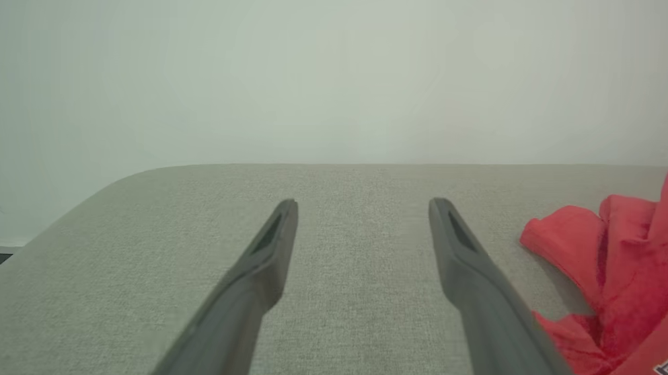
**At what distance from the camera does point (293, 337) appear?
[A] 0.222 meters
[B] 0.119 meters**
A

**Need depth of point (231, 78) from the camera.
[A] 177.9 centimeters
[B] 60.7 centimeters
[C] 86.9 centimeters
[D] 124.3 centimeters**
B

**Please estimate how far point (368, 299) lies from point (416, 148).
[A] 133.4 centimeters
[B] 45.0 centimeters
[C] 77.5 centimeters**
B

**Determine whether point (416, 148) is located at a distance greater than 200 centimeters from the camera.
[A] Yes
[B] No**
B

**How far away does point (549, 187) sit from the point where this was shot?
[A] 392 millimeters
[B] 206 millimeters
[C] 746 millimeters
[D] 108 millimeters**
A

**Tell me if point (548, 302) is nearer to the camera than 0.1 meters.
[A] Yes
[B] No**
B

